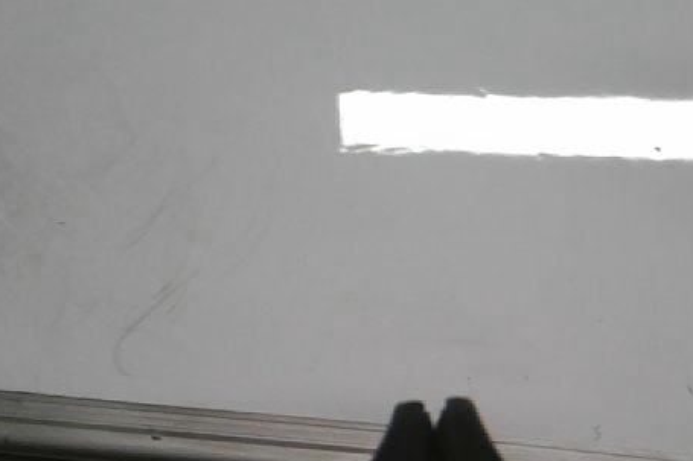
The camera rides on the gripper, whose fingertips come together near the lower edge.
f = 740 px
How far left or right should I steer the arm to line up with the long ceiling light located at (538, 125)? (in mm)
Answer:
That's 45 mm to the right.
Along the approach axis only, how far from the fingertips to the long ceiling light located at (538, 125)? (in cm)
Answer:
I'd say 21.0 cm.
